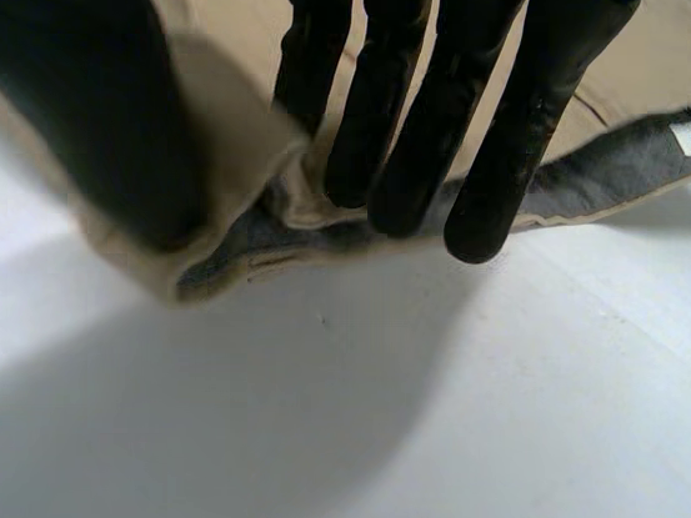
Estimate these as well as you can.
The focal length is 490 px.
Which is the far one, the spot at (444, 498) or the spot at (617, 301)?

The spot at (617, 301)

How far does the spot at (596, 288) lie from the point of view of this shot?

0.181 m

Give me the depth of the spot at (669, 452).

0.138 m

